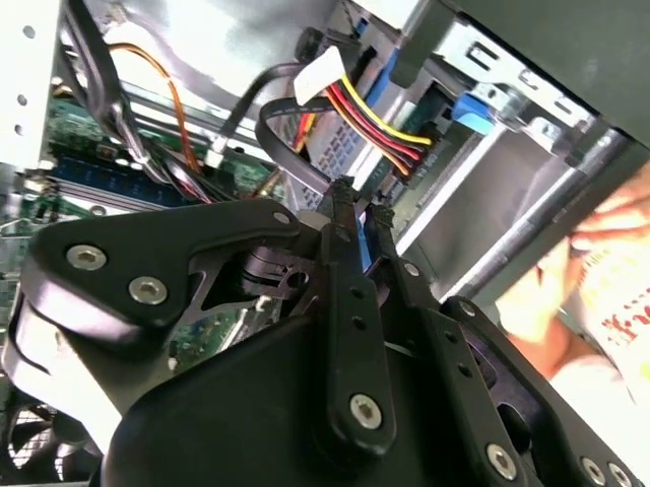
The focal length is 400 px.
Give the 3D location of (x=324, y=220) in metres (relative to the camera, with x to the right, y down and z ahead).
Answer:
(0.000, -0.007, 0.130)

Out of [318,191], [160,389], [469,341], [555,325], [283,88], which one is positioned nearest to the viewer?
[160,389]

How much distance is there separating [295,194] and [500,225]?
11.8cm

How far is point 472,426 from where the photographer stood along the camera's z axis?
68mm

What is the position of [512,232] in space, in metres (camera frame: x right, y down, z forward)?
(0.092, -0.004, 0.196)

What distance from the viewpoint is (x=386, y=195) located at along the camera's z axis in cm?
18.2

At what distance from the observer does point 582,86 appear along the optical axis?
0.467ft

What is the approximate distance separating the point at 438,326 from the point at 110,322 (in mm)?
68

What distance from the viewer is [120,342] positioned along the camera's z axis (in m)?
0.066

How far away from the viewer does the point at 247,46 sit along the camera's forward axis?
26.7 centimetres

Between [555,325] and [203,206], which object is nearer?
[203,206]

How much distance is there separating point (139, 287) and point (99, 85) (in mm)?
120

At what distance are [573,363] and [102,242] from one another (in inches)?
29.07

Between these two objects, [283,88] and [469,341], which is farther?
[283,88]

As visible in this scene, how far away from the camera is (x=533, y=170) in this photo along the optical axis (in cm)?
21.0

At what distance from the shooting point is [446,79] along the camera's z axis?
6.04 inches

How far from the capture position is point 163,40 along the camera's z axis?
0.254 meters

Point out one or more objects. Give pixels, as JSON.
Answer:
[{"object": "black disk wire", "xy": [268, 138]}]
